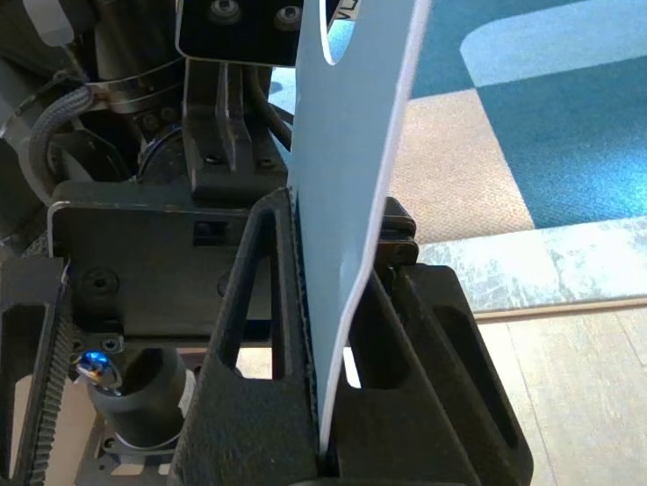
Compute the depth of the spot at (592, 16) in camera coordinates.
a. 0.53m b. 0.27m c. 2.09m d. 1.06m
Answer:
c. 2.09m
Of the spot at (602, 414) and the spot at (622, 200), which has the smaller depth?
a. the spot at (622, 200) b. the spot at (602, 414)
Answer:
b. the spot at (602, 414)
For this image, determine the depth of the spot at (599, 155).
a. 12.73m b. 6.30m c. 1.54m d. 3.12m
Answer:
c. 1.54m
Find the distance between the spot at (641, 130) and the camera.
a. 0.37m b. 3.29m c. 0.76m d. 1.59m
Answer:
d. 1.59m
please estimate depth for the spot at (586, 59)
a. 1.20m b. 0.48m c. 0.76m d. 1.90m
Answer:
d. 1.90m
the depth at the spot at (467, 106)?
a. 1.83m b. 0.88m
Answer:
a. 1.83m
